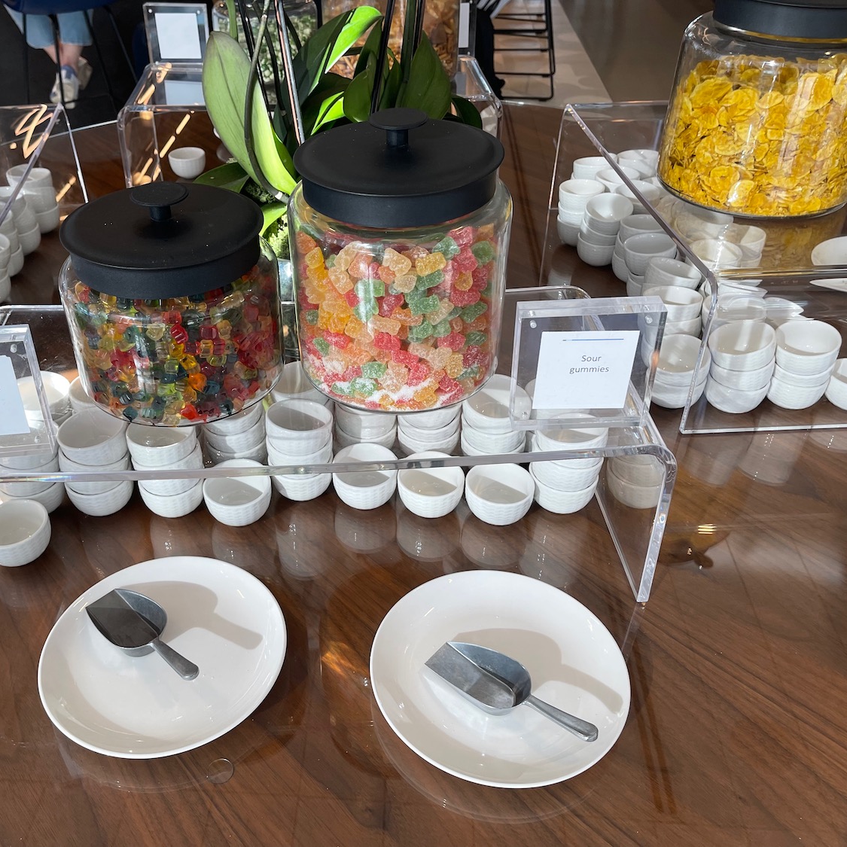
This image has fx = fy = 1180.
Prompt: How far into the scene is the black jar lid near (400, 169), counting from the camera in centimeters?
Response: 93.5 centimeters

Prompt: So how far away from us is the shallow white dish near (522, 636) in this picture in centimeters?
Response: 110.1 centimeters

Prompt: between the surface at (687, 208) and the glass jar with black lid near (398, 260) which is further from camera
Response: The surface at (687, 208)

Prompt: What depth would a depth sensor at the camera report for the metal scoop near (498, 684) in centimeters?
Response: 103.6 centimeters

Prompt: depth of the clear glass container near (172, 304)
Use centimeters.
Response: 99.9 centimeters

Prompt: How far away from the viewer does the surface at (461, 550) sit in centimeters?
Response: 121.5 centimeters

